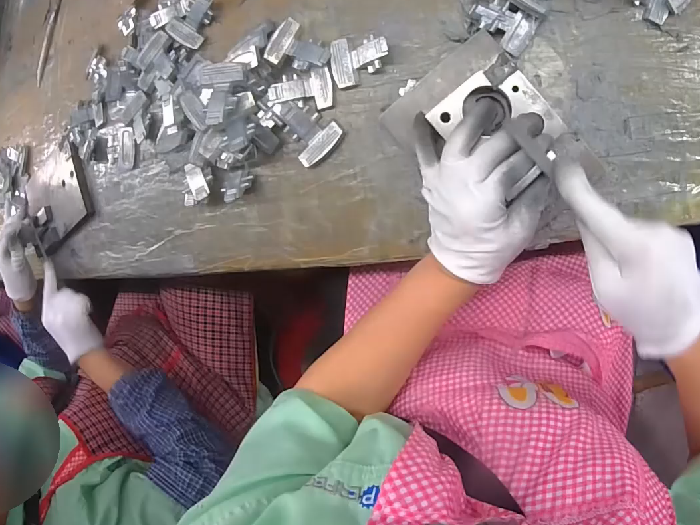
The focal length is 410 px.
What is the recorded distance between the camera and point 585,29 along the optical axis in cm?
27.8

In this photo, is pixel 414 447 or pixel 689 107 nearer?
pixel 414 447

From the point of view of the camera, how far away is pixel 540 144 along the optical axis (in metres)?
0.26

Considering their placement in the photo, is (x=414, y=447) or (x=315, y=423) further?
(x=315, y=423)

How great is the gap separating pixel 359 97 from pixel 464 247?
6.69 inches

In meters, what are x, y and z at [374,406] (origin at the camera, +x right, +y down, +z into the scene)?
(0.017, 0.131, 0.357)

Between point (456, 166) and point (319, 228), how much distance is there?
0.523 ft

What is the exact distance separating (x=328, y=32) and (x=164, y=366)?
55.8 cm

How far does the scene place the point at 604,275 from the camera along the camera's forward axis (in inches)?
9.19

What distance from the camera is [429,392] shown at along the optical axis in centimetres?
35.7

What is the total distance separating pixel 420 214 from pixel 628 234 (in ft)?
0.62

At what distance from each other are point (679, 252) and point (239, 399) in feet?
2.10

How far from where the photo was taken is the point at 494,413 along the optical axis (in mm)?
270

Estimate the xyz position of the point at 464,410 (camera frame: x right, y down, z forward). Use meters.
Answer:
(0.081, 0.115, 0.290)

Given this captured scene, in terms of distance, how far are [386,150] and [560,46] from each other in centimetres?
18.7

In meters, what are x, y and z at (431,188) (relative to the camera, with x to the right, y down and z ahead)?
(0.063, -0.058, 0.312)

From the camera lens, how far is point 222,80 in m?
0.35

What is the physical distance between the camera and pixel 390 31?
1.085ft

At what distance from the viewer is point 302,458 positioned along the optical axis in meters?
0.26

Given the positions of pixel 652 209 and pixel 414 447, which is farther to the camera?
pixel 652 209

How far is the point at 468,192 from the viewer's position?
27.2 centimetres
